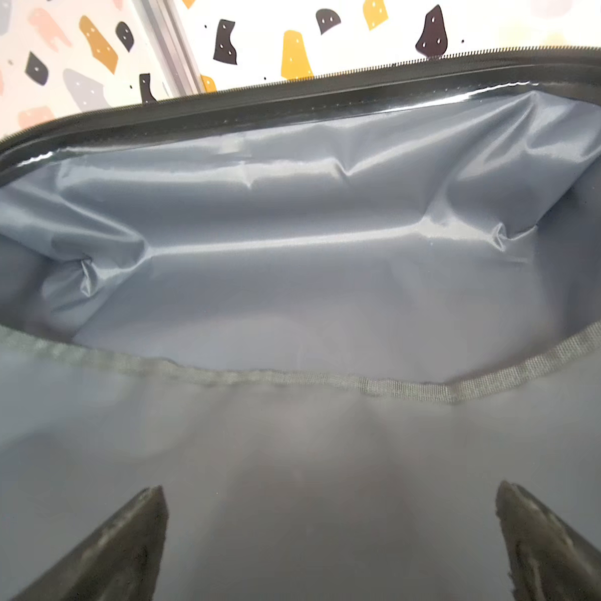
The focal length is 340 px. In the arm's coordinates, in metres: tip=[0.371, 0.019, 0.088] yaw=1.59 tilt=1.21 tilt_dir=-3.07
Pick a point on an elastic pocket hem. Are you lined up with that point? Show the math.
Elastic pocket hem: pixel (274, 377)
Going straight down, the gripper lands at: (356, 552)
Gap right in the image: about -0.048 m
Gap up in the image: about 0.089 m
Image right, in the arm's axes = (cos(yaw), sin(yaw)) = (cos(1.59), sin(1.59)) = (-0.019, 1.000)
Image up, in the arm's axes = (-sin(yaw), cos(yaw)) = (-1.000, -0.019)
Move = gap right * image right + gap up * image up = -0.048 * (-0.019, 1.000) + 0.089 * (-1.000, -0.019) = (-0.088, -0.050) m
Target = tip + move = (0.371, 0.019) + (-0.088, -0.050) = (0.283, -0.031) m
Length of the move = sqrt((-0.088)^2 + (-0.050)^2) = 0.101 m
Lined up (within 0.02 m)? 0.101 >= 0.02, so no
